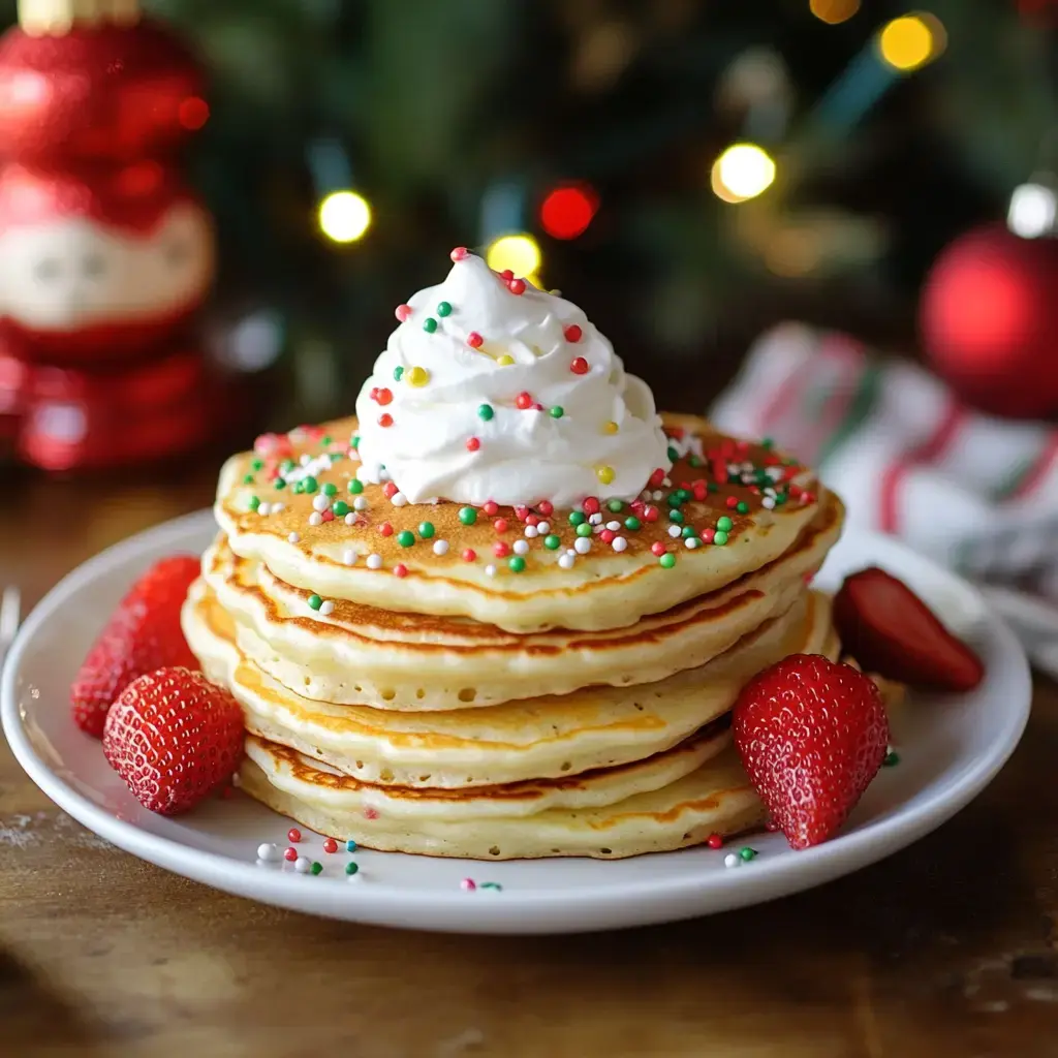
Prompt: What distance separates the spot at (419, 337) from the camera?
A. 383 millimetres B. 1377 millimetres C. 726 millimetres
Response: A. 383 millimetres

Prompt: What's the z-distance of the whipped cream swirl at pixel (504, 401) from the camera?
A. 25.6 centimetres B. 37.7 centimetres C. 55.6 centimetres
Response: B. 37.7 centimetres

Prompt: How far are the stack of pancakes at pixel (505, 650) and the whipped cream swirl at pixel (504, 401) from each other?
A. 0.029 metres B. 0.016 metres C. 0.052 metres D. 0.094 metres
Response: C. 0.052 metres

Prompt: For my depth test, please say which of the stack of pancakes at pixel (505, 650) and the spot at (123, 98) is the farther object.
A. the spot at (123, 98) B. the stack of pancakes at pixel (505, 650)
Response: A. the spot at (123, 98)

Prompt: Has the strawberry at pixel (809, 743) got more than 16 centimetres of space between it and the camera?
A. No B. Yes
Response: B. Yes

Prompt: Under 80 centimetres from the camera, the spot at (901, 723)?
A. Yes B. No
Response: A. Yes

